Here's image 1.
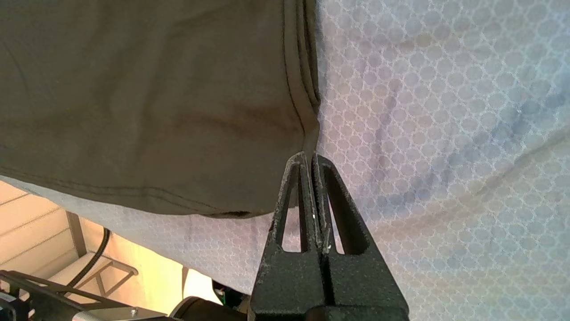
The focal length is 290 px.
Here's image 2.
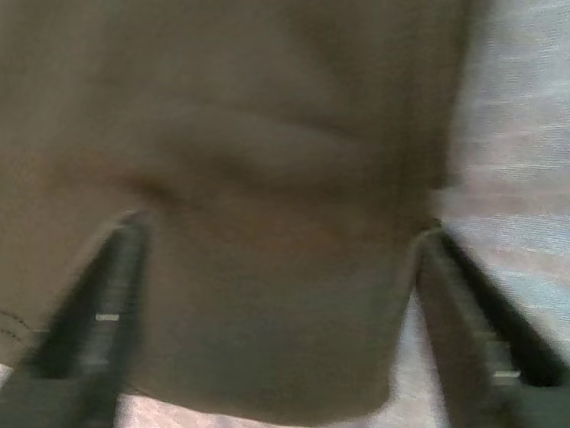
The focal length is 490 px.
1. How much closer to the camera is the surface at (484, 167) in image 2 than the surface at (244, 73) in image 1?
2.5 in.
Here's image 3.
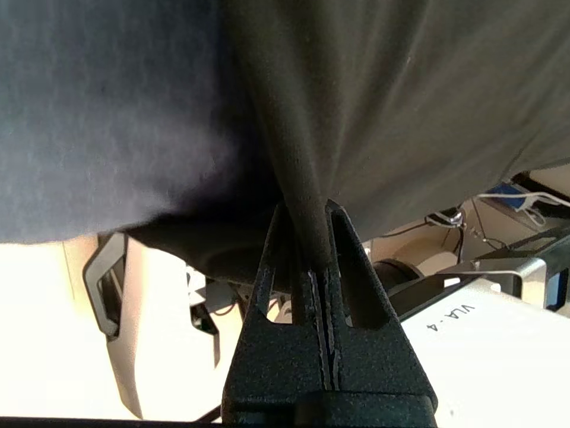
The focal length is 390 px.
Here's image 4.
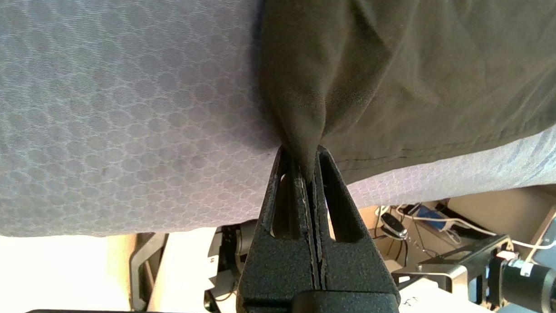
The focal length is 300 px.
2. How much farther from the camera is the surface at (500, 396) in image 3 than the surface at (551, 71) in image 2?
7.7 in.
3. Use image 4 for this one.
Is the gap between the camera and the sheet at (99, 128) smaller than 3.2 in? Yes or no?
No.
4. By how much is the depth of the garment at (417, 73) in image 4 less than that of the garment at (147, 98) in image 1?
1.3 in.
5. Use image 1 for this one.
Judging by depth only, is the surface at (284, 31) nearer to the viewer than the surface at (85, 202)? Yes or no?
Yes.
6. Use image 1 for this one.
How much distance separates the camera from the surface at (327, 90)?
6.3 in.
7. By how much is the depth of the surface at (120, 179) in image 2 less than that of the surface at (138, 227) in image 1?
5.4 in.
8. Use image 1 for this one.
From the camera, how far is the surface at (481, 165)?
5.5 in.
